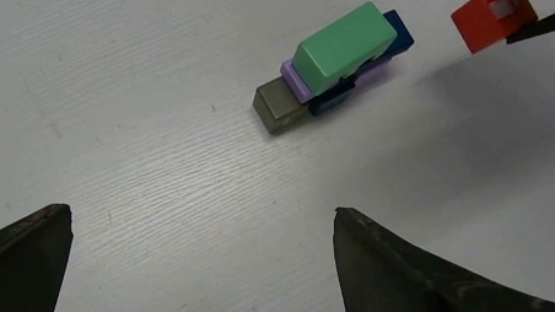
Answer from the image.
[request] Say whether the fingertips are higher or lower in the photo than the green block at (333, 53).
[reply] Lower
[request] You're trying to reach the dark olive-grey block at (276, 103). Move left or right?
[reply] Right
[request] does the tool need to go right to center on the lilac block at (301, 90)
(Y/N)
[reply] Y
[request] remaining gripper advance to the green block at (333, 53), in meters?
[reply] Roughly 0.16 m
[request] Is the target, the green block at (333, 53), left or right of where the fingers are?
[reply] Right
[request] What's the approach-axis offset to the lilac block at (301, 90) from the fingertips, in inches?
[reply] Roughly 7 in
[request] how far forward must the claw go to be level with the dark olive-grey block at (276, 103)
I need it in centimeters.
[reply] Roughly 17 cm
